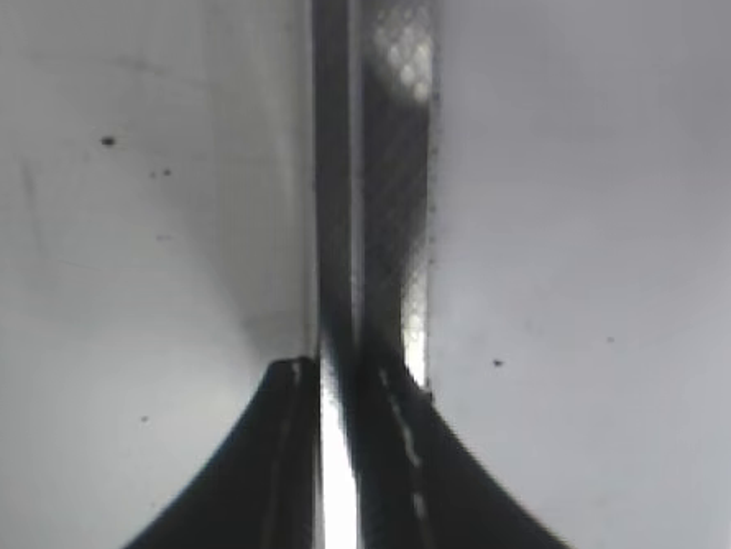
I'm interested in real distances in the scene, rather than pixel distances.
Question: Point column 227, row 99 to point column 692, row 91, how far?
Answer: Looks like 6.5 centimeters.

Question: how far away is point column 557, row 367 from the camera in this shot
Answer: It's roughly 13.3 centimeters from the lens.

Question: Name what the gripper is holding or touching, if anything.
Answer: A long, dark, shiny strip

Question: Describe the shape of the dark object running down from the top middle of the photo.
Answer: It is long, straight and narrow, like a strip or bar.

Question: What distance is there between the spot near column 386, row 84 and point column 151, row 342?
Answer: Estimated: 5.5 centimeters.

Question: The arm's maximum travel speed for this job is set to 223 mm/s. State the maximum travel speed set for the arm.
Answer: 223 mm/s

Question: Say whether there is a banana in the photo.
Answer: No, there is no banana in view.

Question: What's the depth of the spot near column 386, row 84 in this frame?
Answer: It's roughly 11.0 centimeters from the lens.

